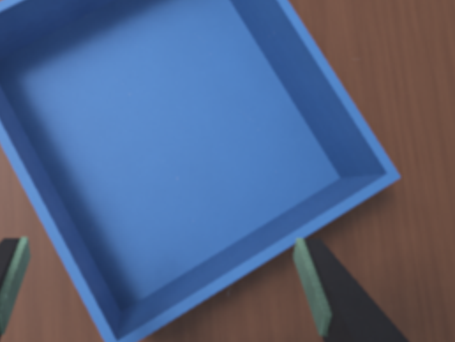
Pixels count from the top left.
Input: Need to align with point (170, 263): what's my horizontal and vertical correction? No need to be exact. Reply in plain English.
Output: Translate 4 mm to the right and 104 mm down.
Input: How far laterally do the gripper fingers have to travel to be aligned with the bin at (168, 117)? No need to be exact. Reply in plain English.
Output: Looks like 4 mm to the right.
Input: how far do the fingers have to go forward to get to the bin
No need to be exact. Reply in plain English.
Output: Approx. 154 mm.
